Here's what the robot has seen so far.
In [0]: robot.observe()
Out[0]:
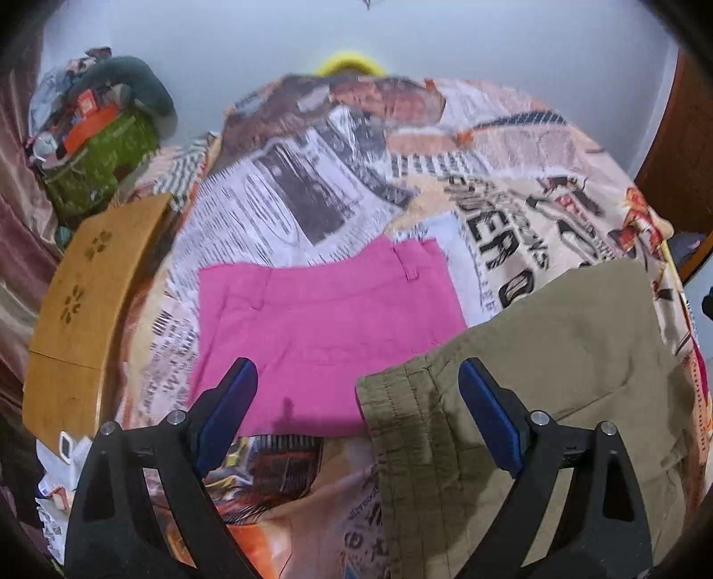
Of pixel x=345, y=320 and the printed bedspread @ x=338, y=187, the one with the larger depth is the printed bedspread @ x=338, y=187.
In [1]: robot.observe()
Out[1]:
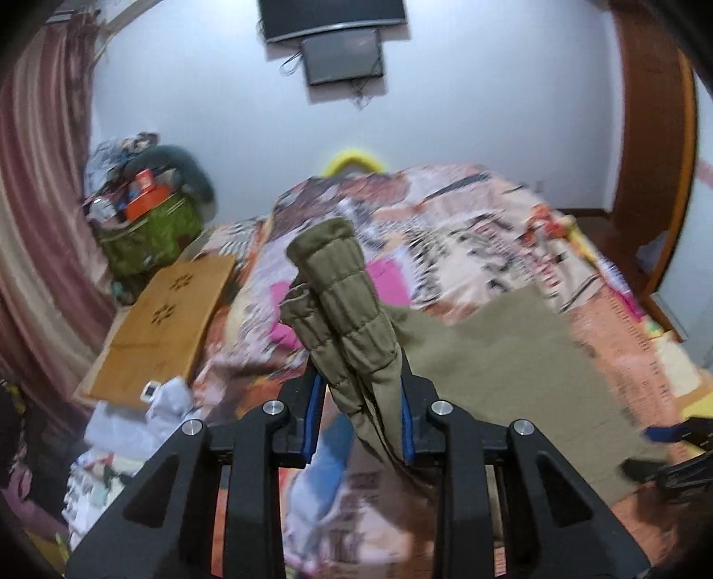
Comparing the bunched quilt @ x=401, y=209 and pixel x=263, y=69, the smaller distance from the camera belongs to the bunched quilt @ x=401, y=209.
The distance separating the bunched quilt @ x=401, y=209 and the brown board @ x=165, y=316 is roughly 673 mm.
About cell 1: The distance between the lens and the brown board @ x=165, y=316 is 561 mm.
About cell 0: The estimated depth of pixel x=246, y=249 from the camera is 291 mm.
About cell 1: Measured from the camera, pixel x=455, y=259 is 447 mm away.
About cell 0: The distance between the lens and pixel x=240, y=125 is 388 mm.
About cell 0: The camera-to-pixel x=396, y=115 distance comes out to 377 mm.
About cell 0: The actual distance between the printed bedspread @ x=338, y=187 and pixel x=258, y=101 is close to 261 mm.
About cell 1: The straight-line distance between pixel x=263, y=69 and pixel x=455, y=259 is 1433 mm.
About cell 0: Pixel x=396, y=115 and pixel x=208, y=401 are 451 mm apart.
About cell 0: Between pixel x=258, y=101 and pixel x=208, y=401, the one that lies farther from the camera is pixel x=258, y=101.
